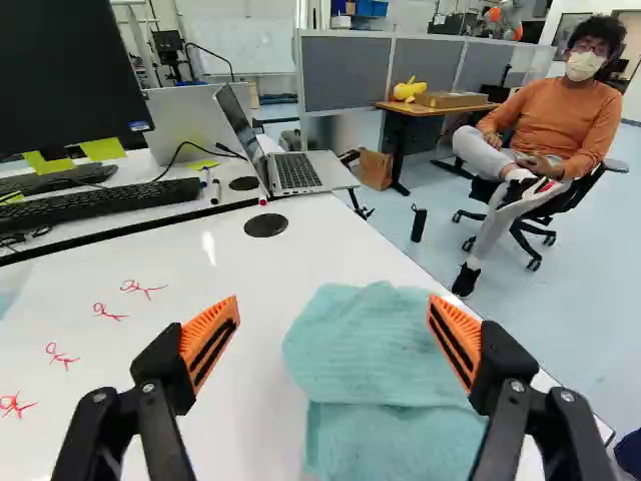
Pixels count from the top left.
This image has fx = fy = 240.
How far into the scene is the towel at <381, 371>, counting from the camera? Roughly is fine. 21 cm
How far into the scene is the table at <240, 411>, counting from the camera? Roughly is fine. 23 cm
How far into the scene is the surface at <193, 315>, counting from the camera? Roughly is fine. 32 cm
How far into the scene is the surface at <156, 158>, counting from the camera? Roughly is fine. 73 cm
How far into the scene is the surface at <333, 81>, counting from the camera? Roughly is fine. 199 cm
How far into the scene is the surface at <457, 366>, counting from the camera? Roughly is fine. 14 cm
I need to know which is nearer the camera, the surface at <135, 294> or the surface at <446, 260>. the surface at <135, 294>
